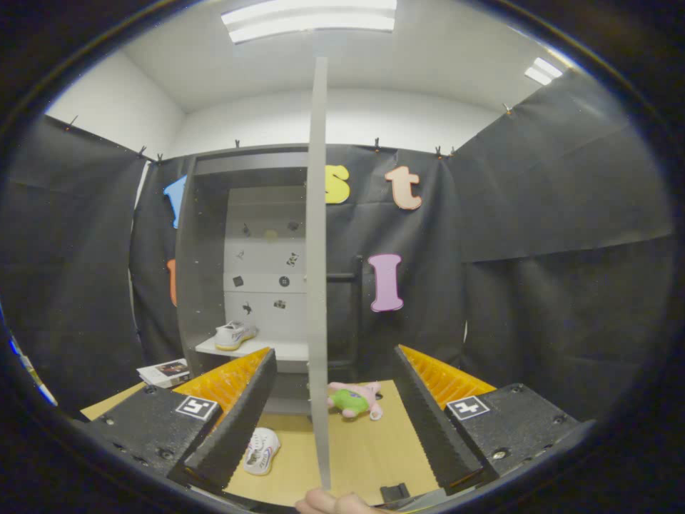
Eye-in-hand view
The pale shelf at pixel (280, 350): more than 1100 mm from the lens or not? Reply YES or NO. NO
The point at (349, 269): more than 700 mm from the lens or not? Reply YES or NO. YES
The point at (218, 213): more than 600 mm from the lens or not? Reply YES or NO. YES
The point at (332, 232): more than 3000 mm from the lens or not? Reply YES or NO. NO
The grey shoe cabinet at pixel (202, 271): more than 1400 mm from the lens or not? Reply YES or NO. NO
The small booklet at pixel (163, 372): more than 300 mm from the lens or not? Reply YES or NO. YES
